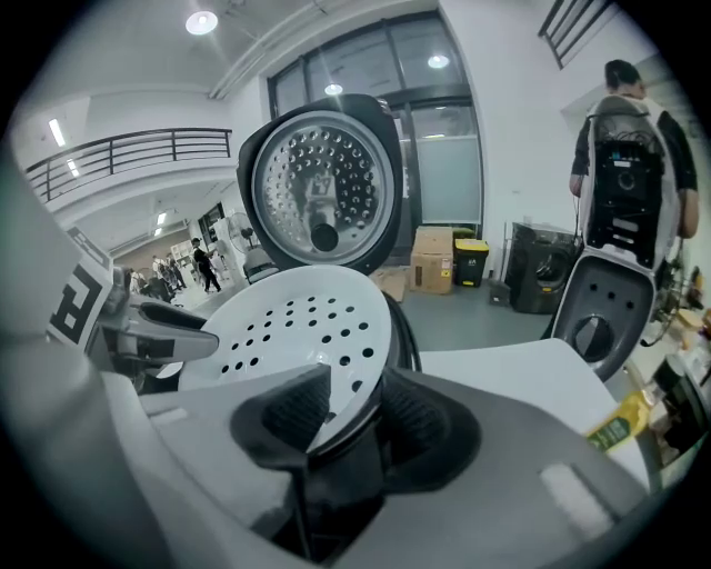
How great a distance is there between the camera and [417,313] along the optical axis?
5.410ft

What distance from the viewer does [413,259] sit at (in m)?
1.85

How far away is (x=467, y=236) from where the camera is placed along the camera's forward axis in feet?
7.33

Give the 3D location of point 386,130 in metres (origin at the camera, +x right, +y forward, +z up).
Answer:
(0.033, 0.154, 0.181)

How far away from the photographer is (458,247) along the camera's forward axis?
177.8cm

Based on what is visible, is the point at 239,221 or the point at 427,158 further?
the point at 239,221

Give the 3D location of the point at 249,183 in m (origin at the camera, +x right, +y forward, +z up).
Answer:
(-0.178, 0.224, 0.167)

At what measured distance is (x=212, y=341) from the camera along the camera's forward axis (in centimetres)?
16.0

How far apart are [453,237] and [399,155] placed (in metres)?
2.64

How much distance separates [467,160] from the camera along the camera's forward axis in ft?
5.65

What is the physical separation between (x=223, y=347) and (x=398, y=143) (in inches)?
12.96

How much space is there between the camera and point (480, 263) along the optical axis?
1725mm

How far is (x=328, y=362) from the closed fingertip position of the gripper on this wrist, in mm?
34

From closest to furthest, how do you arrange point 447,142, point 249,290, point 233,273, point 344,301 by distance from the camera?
point 344,301, point 249,290, point 447,142, point 233,273

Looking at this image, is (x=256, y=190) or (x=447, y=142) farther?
(x=447, y=142)

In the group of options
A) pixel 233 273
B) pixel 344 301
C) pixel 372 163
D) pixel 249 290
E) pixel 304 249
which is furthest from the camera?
pixel 233 273

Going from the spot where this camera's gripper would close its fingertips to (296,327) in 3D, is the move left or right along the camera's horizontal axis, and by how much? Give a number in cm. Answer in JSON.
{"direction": "left", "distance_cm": 5.5}

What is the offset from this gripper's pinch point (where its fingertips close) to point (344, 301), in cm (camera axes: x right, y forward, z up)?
(-0.6, 5.6, 3.7)

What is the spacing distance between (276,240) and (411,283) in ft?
6.20

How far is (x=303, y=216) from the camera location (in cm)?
24.9

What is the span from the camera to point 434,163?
192.6cm

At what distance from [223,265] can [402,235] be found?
4.96 meters

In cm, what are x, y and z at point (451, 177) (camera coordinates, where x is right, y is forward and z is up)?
(130.5, 192.0, 150.1)

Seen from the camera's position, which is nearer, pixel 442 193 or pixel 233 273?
pixel 442 193

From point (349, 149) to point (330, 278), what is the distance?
0.17 m

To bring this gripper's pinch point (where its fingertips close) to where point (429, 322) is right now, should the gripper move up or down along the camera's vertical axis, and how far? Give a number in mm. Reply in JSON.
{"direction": "down", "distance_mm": 309}

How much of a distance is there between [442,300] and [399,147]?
1.88 m
